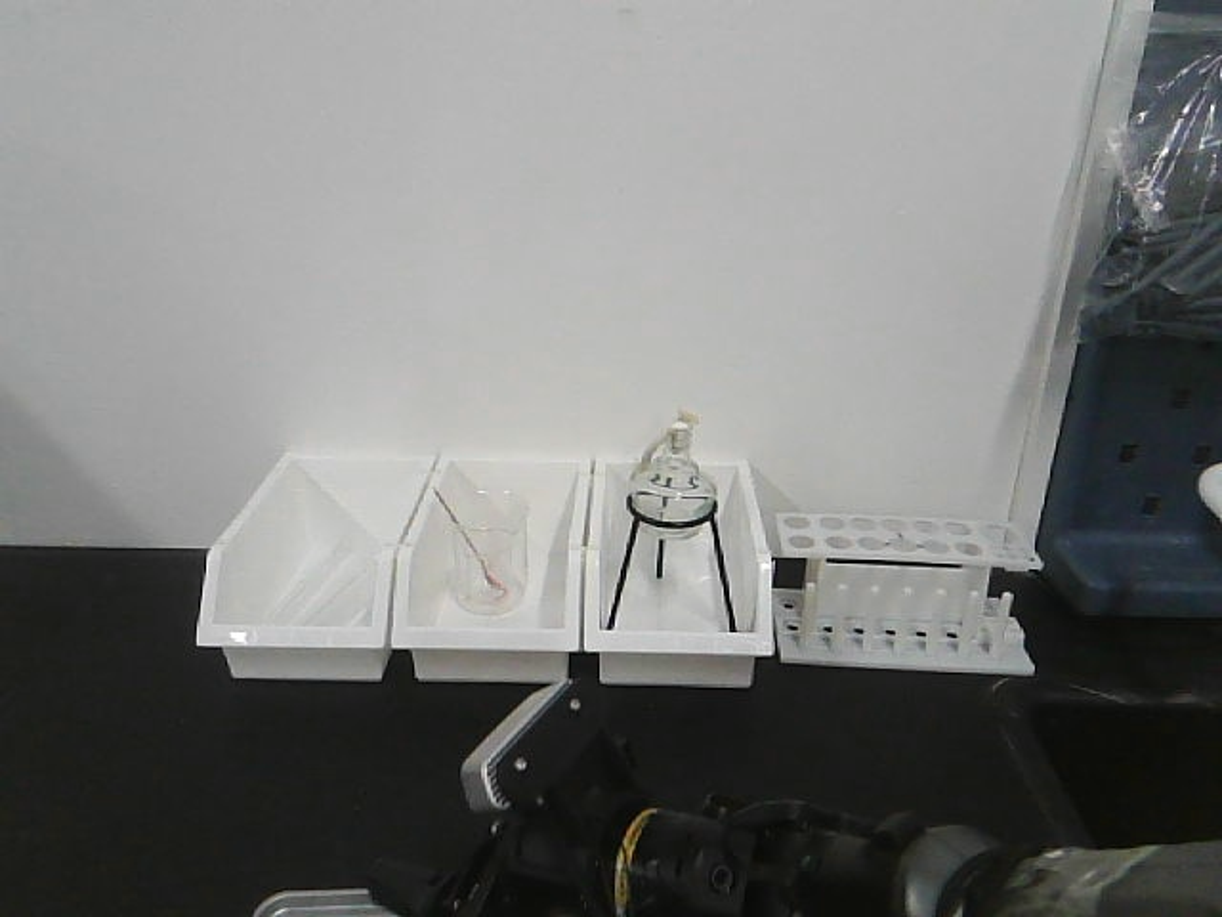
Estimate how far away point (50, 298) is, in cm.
89.6
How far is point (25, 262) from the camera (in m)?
0.88
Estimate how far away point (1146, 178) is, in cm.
75.6
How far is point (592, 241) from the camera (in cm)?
86.1
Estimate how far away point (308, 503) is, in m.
0.96
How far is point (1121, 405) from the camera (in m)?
0.88
